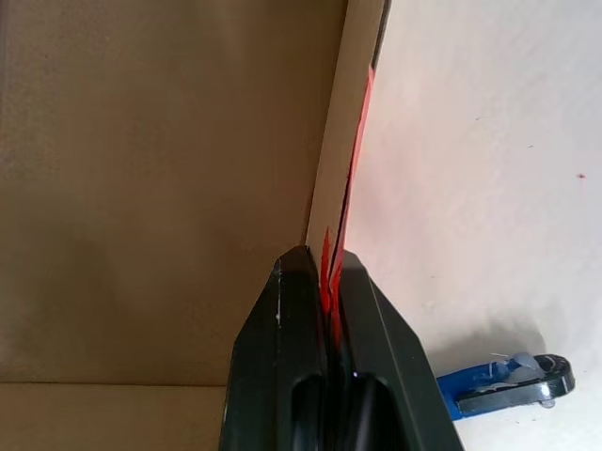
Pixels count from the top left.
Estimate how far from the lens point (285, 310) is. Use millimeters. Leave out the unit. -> 66
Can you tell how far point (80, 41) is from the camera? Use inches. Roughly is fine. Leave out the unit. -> 4
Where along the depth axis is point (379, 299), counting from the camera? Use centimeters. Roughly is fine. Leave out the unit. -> 7
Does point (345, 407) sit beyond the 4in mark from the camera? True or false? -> False
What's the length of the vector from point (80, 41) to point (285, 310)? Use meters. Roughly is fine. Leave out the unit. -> 0.10
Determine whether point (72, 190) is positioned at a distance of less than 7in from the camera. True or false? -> True
